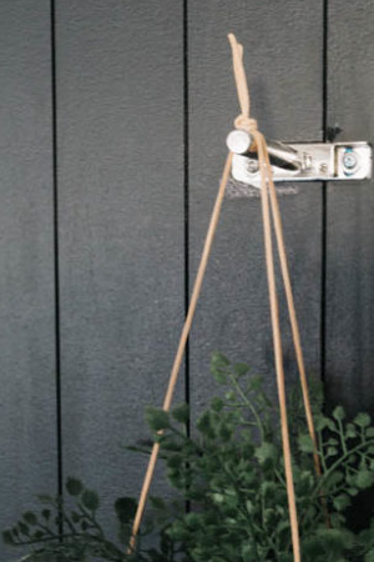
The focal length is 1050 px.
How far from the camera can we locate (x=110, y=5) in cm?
122

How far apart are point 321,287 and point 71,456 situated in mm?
347

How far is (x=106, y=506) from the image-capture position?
1.18 metres

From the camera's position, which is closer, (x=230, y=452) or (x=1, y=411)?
(x=230, y=452)

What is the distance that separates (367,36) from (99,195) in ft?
1.11

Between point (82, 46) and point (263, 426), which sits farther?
point (82, 46)

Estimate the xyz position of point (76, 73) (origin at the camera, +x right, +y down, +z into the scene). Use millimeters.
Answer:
(-122, -231, 1227)

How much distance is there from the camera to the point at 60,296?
1.22 m

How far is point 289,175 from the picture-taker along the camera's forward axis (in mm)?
1118

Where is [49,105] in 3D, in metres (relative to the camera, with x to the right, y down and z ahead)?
(-0.15, -0.20, 1.24)

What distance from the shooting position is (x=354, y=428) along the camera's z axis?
109cm

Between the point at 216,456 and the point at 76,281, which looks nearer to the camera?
the point at 216,456

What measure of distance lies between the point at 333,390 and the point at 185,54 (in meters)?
0.40

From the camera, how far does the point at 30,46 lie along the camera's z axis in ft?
4.09

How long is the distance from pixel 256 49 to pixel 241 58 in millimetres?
118

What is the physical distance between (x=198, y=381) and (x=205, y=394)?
0.02 m

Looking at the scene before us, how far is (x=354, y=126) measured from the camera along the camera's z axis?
113 cm

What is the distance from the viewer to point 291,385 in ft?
3.69

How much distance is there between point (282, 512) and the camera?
90 centimetres

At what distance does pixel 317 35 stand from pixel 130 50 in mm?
210

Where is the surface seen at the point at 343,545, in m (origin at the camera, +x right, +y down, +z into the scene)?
(0.13, 0.22, 0.87)
